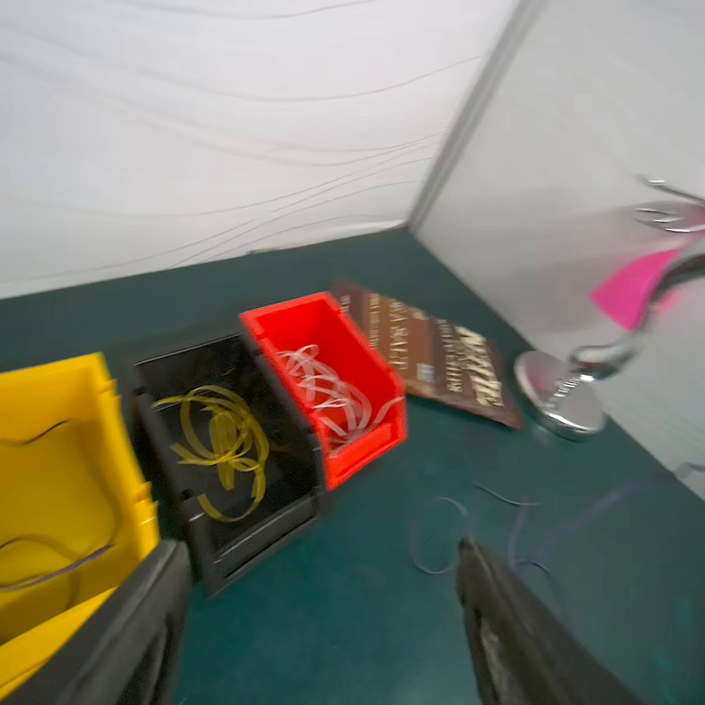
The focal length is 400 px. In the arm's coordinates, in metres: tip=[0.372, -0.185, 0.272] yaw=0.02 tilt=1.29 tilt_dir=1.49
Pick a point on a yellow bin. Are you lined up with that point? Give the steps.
Yellow bin: pixel (21, 488)
Going straight down, the gripper lands at: (201, 700)
Offset right in the image: about -0.165 m
Offset up in the image: about 0.114 m
Image right, in the arm's axes = (cos(yaw), sin(yaw)) = (cos(0.02), sin(0.02)) = (1.000, 0.020)
Image up, in the arm's axes = (-sin(yaw), cos(yaw)) = (-0.020, 1.000)
Move = offset right * image right + offset up * image up = -0.165 * (1.000, 0.020) + 0.114 * (-0.020, 1.000) = (-0.167, 0.111) m
New position = tip + move = (0.372, -0.185) + (-0.167, 0.111) = (0.205, -0.074) m
Length of the move = sqrt((-0.167)^2 + 0.111^2) = 0.201 m
Lined up (within 0.02 m)? 0.201 >= 0.02, so no
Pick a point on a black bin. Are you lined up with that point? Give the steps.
Black bin: pixel (225, 361)
Going straight down, the gripper lands at: (201, 700)
Offset right in the image: about -0.034 m (as if seen from straight overhead; perspective puts the point's pixel right of the landing spot)
Offset up in the image: about 0.243 m
Image right, in the arm's axes = (cos(yaw), sin(yaw)) = (cos(0.02), sin(0.02)) = (1.000, 0.020)
Image up, in the arm's axes = (-sin(yaw), cos(yaw)) = (-0.020, 1.000)
Move = offset right * image right + offset up * image up = -0.034 * (1.000, 0.020) + 0.243 * (-0.020, 1.000) = (-0.039, 0.242) m
New position = tip + move = (0.372, -0.185) + (-0.039, 0.242) = (0.333, 0.057) m
Length of the move = sqrt((-0.039)^2 + 0.242^2) = 0.245 m
Lined up (within 0.02 m)? 0.245 >= 0.02, so no
